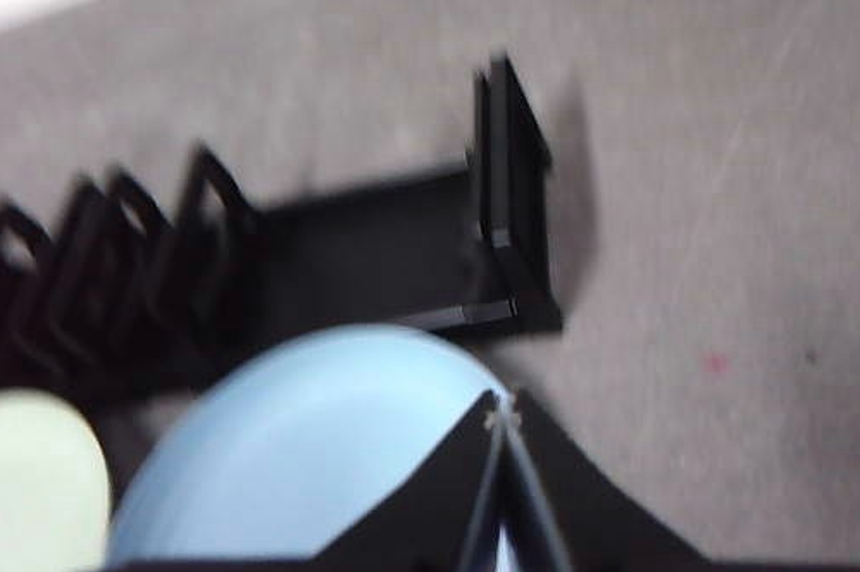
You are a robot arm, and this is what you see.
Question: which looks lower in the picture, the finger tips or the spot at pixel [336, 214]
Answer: The finger tips are lower in the picture.

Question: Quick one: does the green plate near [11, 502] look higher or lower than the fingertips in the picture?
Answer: In the picture, the green plate near [11, 502] appears lower than the fingertips.

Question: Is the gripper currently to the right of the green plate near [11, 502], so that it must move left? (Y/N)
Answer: Y.

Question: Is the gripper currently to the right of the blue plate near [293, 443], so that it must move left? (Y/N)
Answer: Y.

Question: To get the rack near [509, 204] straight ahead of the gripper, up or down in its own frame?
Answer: It's down in the gripper's frame.

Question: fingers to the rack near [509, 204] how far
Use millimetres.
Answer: Looks like 192 mm.

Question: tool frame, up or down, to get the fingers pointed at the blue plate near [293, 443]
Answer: Move the gripper down.

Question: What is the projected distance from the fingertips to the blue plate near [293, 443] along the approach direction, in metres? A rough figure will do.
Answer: Still 0.19 m.

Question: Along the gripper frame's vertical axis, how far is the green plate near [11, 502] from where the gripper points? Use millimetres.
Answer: It's 197 mm down in the gripper's frame.

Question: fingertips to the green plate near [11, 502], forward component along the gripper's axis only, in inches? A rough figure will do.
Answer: Something like 9 in.

